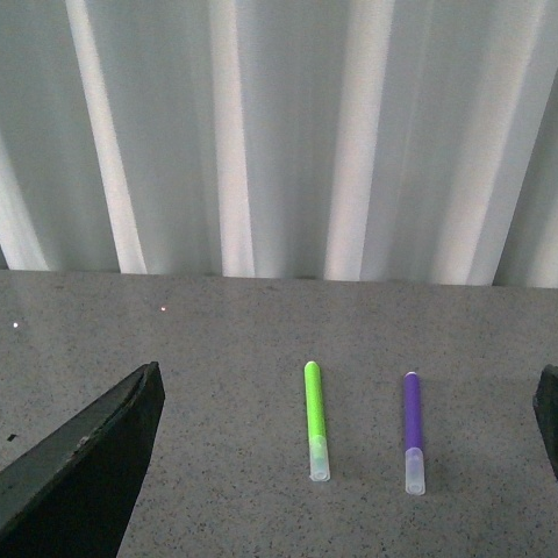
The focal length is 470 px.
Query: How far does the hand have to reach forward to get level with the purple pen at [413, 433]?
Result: 0.222 m
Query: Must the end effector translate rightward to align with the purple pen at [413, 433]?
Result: Yes
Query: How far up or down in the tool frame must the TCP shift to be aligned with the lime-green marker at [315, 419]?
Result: Down by 0.253 m
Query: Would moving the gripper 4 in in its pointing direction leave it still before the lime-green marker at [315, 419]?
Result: Yes
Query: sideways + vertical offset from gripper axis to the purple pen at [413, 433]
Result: Right by 0.093 m and down by 0.259 m
